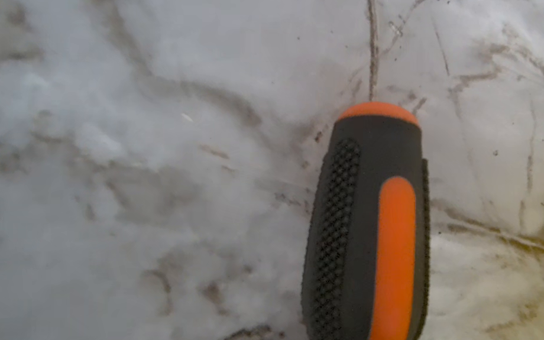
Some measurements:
1. Please identify which of the screwdriver at (363, 294) and point (423, 39) is nearest the camera.
1: point (423, 39) 2: the screwdriver at (363, 294)
2
2. Estimate the camera's range to point (28, 34).
1: 21.8 centimeters 2: 11.9 centimeters
2
3. What is the depth value of point (219, 159)?
1: 11.5 centimeters 2: 6.2 centimeters 3: 3.3 centimeters 4: 1.8 centimeters
1
4. Tell me the distance from the viewpoint to point (102, 98).
1: 11.7 centimeters 2: 24.2 centimeters 3: 50.2 centimeters
1
5. Give me the depth of point (463, 136).
1: 6.1 centimeters 2: 3.0 centimeters 3: 12.5 centimeters
3
6. I want to know how far point (232, 86) is from the camera.
1: 3.6 centimeters 2: 12.1 centimeters 3: 6.6 centimeters
2
7. What depth does the camera see point (277, 128) at?
1: 35.7 centimeters 2: 17.2 centimeters 3: 11.9 centimeters 4: 24.7 centimeters
3
